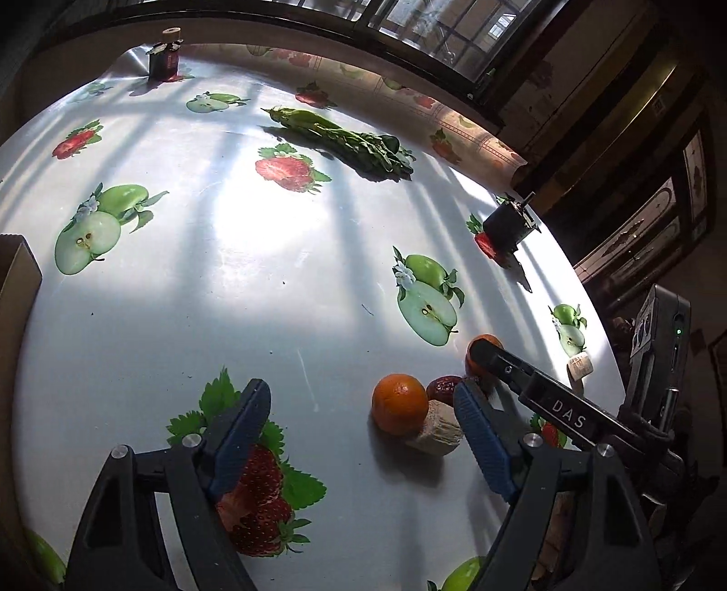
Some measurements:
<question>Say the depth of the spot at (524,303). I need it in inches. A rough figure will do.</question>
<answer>12 inches</answer>
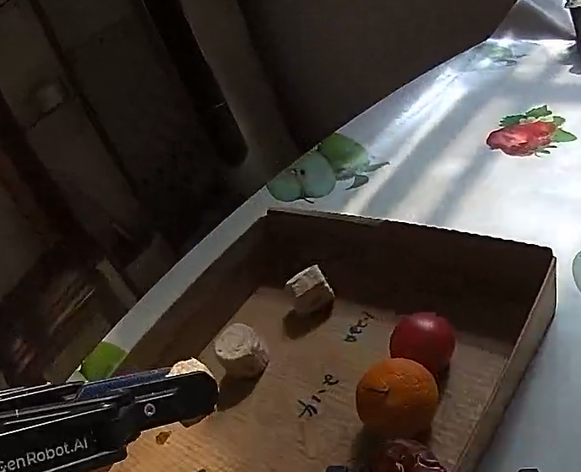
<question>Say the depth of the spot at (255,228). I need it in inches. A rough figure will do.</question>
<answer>14 inches</answer>
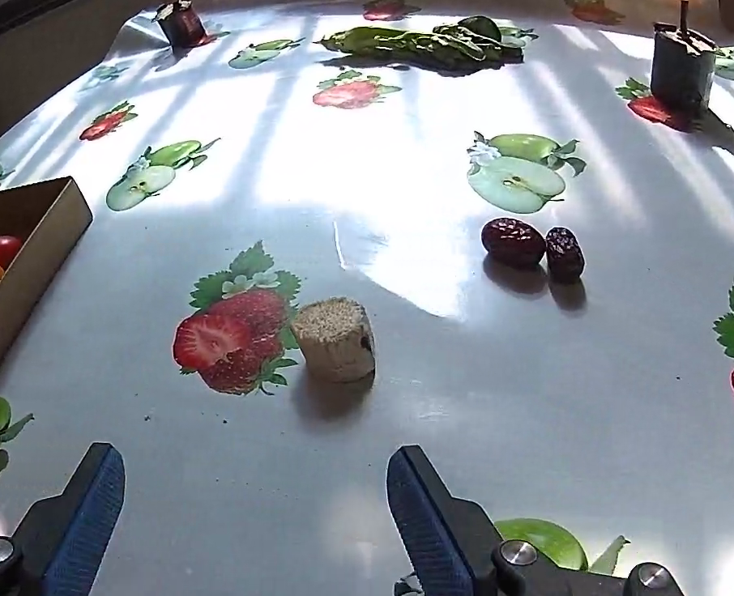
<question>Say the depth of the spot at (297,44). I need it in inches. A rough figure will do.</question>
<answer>21 inches</answer>
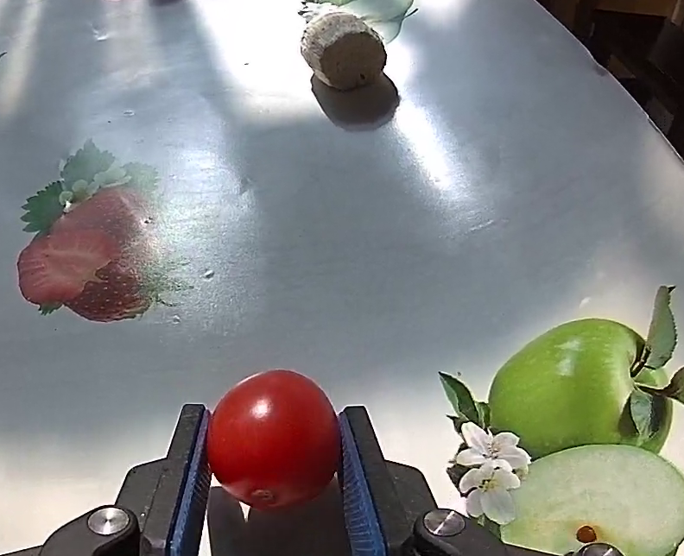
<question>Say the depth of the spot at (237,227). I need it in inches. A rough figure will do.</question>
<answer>7 inches</answer>
